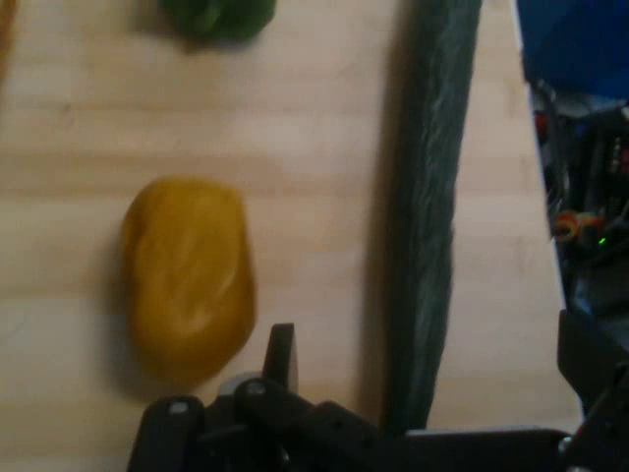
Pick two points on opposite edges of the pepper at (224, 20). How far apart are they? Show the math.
Physical size ≈ 5.4 cm
Edges: (171, 20), (270, 20)
Size in pixels = 270 − 171 = 99 px
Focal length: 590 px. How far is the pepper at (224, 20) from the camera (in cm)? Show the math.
Distance from the camera = focal length × physical size / size in pixels = 590 × 5.4 / 99 = 32.2 cm
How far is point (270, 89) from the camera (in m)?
0.336
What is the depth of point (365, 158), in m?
0.332
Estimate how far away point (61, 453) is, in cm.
26.4
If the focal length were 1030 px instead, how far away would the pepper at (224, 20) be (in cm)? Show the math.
Distance from the camera = focal length × physical size / size in pixels = 1030 × 5.4 / 99 = 56.2 cm
